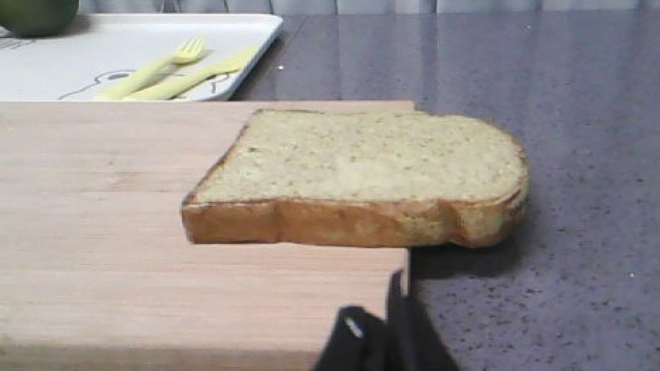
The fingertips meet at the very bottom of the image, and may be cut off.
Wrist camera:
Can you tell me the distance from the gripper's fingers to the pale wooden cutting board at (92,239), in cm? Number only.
21.2
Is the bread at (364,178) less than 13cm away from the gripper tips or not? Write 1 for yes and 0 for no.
0
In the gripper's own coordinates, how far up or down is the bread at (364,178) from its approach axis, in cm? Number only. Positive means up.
-3.8
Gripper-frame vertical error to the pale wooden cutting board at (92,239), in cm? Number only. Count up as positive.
-6.1
